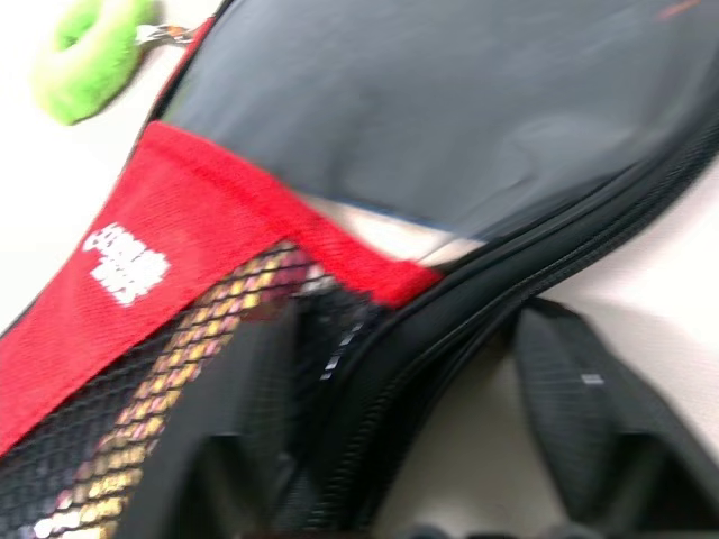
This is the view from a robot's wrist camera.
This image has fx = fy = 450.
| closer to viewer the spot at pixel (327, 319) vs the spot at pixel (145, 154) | the spot at pixel (327, 319) |
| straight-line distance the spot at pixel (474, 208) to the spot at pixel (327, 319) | 4.2 centimeters |
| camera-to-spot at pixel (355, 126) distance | 11.6 centimeters |
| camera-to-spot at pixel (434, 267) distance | 8.6 centimeters |
